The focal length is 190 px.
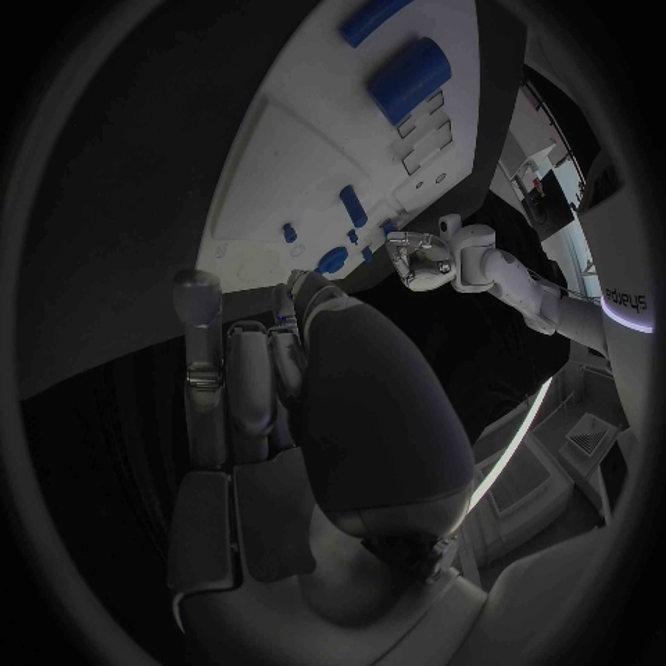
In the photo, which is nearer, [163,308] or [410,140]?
[410,140]

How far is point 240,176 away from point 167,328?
25.6cm

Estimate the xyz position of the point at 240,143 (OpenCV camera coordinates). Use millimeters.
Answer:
(-63, -109, 99)

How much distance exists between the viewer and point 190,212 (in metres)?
0.127

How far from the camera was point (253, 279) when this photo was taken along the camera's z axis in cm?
27.2

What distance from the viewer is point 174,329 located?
25.7cm

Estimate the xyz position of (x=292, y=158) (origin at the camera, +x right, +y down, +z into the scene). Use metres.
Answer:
(-0.028, -0.109, 0.120)

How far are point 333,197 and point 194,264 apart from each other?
0.169 meters

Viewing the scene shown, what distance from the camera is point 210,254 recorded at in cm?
17.5

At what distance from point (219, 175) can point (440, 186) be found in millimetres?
347

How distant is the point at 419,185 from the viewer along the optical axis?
0.774 feet

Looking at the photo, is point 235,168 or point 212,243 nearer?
point 235,168

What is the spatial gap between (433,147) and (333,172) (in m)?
0.128

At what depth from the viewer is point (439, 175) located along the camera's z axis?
0.227 m

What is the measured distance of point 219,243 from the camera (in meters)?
0.171

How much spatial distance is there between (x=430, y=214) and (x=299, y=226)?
37.6 cm

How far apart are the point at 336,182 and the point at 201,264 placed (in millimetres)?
165

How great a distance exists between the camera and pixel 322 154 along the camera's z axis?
130 millimetres

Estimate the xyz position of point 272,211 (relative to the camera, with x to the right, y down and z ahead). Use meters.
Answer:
(-0.053, -0.092, 0.158)

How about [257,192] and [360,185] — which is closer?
[257,192]

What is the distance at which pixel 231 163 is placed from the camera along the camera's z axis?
0.356ft

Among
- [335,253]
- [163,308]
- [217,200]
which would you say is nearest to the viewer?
[217,200]

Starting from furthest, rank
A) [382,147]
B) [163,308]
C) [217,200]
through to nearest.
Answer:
[163,308] > [382,147] > [217,200]
